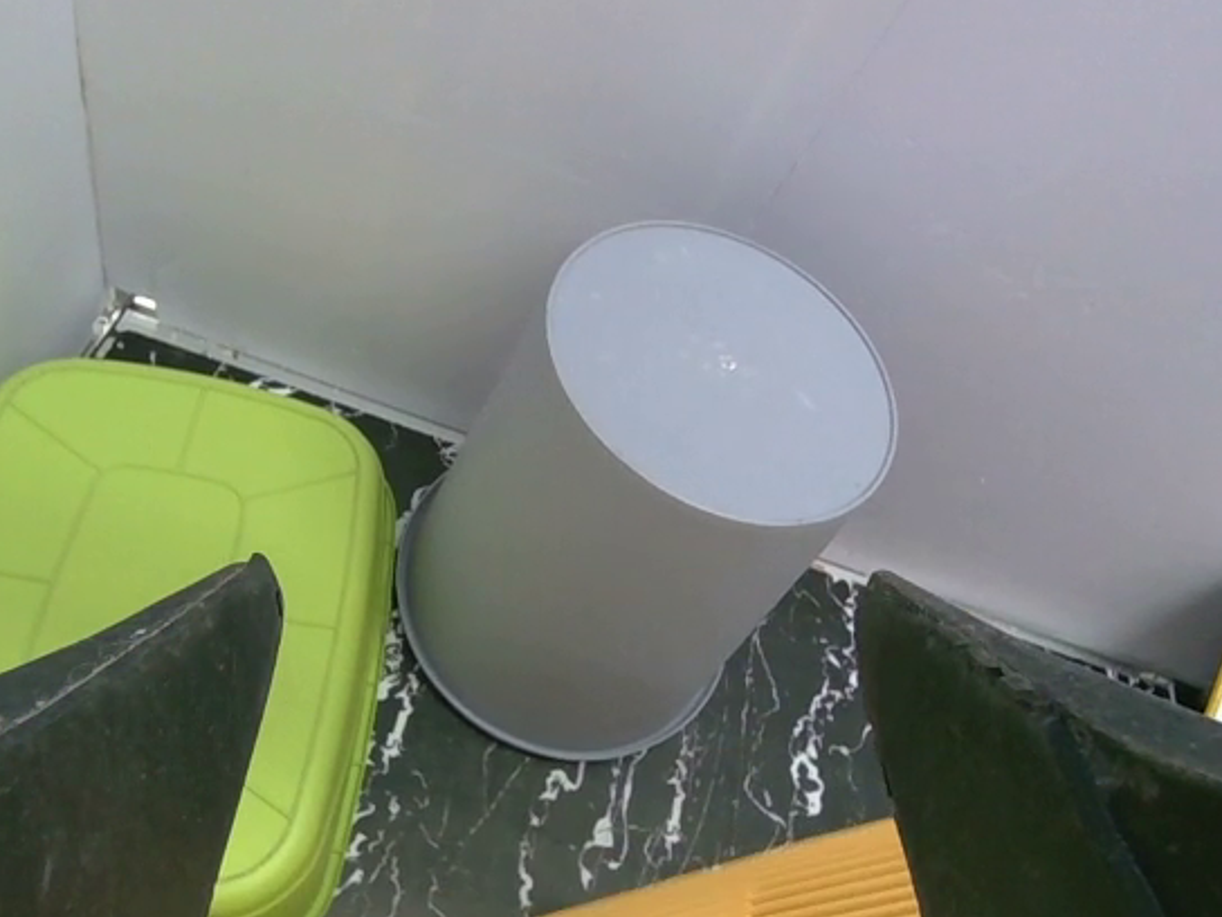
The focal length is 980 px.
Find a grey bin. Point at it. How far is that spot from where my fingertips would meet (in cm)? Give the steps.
Where the fingertips would meet: pixel (562, 593), depth: about 14.9 cm
Grey bin: pixel (652, 506), depth: about 44.1 cm
Forward = object depth - fingertip depth = 44.1 - 14.9 = 29.2 cm
Right of the fingertips: about 3.7 cm
Down from the fingertips: about -0.2 cm
Straight-line distance = sqrt(forward^2 + right^2 + down^2) = sqrt(29.2^2 + 3.7^2 + (-0.2)^2) = 29.4 cm
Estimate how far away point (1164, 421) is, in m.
0.649
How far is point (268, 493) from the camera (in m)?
0.583
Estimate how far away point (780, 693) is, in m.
0.715
